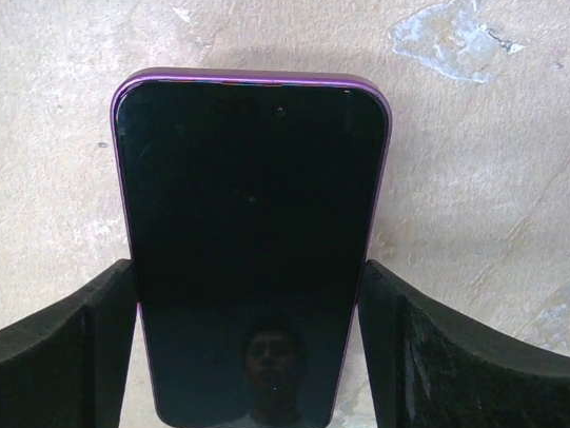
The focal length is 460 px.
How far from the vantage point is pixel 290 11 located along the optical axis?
0.453ft

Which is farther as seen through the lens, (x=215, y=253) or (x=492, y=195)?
(x=492, y=195)

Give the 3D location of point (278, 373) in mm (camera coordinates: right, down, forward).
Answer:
(-3, 57, 162)

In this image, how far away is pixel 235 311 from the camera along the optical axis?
0.147 meters

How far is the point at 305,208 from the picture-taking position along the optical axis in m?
0.129

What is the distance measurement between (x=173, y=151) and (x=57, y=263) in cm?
9.3

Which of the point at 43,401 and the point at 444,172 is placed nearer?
the point at 43,401

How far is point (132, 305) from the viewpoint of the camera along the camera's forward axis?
132 millimetres

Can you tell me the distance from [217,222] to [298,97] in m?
0.042

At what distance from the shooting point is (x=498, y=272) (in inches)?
6.56

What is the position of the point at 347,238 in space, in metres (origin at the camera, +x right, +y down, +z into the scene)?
(0.018, 0.007, 0.135)

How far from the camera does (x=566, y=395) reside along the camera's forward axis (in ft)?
0.170

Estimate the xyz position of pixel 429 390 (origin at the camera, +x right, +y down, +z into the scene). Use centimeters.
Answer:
(2.8, 3.4, 8.9)

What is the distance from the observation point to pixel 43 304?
0.609ft

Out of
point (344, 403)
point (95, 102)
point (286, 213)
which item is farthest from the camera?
point (344, 403)

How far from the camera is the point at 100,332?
0.341ft

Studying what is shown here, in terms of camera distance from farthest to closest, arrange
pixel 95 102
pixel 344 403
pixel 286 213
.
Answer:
1. pixel 344 403
2. pixel 95 102
3. pixel 286 213

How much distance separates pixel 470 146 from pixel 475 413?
0.325ft

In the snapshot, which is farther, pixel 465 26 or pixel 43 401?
pixel 465 26

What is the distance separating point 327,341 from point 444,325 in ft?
0.224

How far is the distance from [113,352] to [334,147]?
0.077m

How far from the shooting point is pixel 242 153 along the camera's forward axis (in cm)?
12.0
